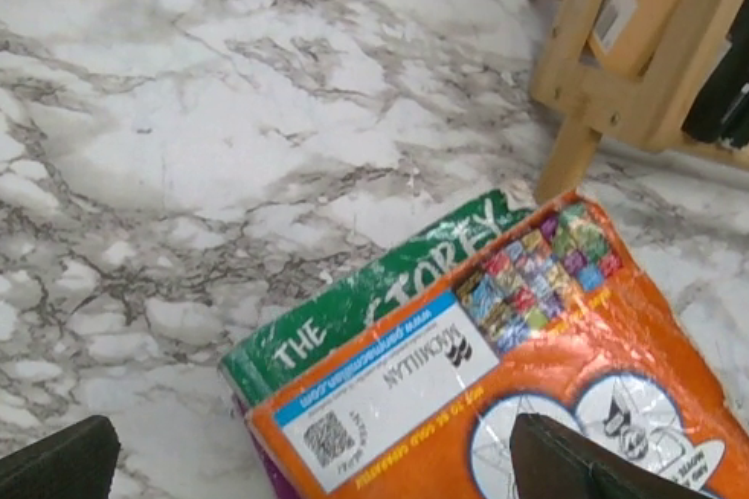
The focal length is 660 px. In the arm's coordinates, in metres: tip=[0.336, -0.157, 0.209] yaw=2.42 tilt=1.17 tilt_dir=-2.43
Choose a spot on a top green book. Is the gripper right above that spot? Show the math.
Top green book: pixel (336, 315)
Where the gripper would land: (267, 452)
Error right in the picture ≈ 0.027 m
Error up in the picture ≈ 0.050 m
Picture right, in the arm's axes = (cos(yaw), sin(yaw)) = (cos(2.42), sin(2.42)) = (-0.751, 0.661)
Picture up, in the arm's axes = (-sin(yaw), cos(yaw)) = (-0.661, -0.751)
Move = error right * picture right + error up * picture up = 0.027 * (-0.751, 0.661) + 0.050 * (-0.661, -0.751) = (-0.053, -0.020) m
Target = tip + move = (0.336, -0.157) + (-0.053, -0.020) = (0.283, -0.177) m
Distance to move = sqrt((-0.053)^2 + (-0.020)^2) = 0.057 m
Lined up (within 0.02 m)? 0.057 >= 0.02, so no
